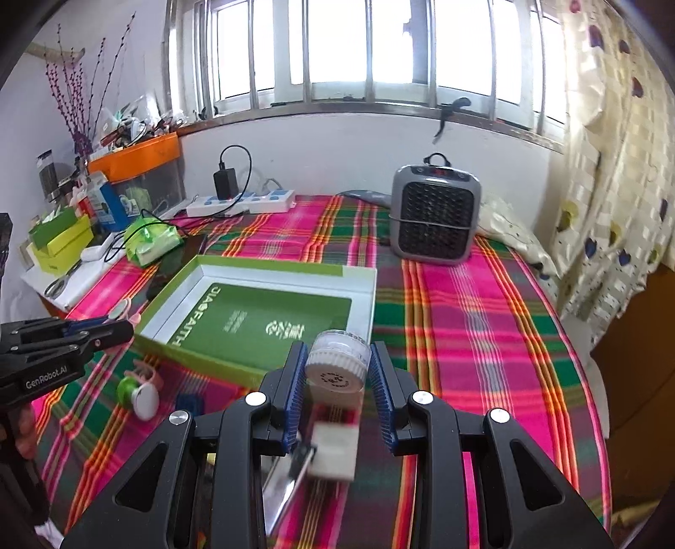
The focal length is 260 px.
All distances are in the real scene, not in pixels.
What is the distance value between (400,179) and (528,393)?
0.28 m

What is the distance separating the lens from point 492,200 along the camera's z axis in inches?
17.82

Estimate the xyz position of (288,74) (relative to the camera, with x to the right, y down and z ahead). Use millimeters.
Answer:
(-119, -527, 493)

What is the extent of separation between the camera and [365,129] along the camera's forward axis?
48.9 cm

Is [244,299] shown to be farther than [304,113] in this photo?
No

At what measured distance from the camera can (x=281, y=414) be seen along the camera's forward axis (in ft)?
0.23

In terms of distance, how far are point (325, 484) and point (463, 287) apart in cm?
27.2

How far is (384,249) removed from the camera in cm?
37.1

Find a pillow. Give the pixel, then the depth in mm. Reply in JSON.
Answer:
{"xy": [512, 236], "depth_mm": 388}

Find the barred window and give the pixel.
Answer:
(359, 50)

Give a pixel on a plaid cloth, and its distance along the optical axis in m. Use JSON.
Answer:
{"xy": [464, 304], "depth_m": 0.279}

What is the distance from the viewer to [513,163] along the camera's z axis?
441mm

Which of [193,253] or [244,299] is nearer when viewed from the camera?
[244,299]

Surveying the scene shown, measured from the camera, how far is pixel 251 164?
1.897 ft

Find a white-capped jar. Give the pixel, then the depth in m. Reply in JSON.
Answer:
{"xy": [336, 362], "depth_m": 0.104}

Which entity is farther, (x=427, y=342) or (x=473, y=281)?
(x=473, y=281)

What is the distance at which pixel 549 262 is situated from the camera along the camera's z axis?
0.38 meters

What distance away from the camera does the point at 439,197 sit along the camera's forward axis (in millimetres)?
284

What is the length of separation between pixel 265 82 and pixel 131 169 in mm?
416

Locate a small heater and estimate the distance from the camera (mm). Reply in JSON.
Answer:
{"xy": [435, 214], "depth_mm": 298}

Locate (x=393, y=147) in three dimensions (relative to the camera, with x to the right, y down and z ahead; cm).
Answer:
(12.6, -29.4, 49.8)

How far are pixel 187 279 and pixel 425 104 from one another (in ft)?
1.91
